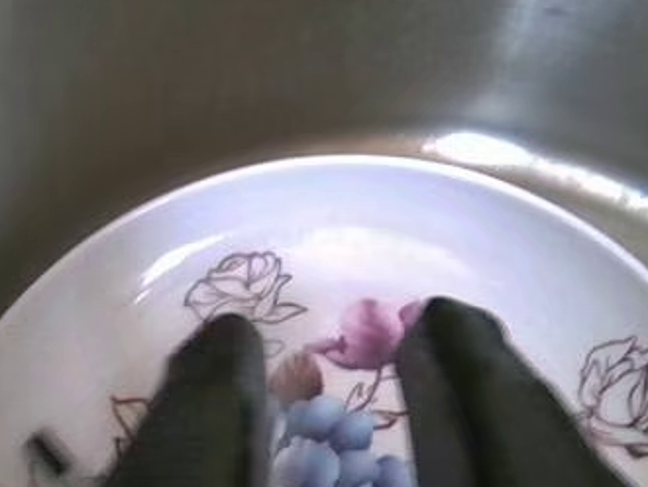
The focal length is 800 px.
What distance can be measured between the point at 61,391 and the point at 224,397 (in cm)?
11.9

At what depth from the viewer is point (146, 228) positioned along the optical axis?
201 millimetres

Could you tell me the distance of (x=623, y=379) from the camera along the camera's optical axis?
7.49 inches

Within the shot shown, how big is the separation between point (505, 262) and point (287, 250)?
0.057 m

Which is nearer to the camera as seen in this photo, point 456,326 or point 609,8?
point 456,326

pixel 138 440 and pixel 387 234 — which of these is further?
pixel 387 234

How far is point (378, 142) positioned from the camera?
27.2 centimetres

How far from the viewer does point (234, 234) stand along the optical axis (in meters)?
0.209

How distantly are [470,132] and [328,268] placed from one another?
9.0 centimetres

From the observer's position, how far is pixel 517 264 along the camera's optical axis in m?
0.208

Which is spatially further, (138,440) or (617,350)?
(617,350)

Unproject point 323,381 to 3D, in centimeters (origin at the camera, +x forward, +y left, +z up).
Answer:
(19.6, 0.1, -3.4)

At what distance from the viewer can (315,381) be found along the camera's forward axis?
0.643ft

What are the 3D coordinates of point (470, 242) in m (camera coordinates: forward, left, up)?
(0.212, -0.038, 0.000)

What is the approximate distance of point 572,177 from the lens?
27.4 centimetres

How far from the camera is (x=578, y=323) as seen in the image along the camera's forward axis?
0.648ft

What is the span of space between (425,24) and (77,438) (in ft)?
0.537
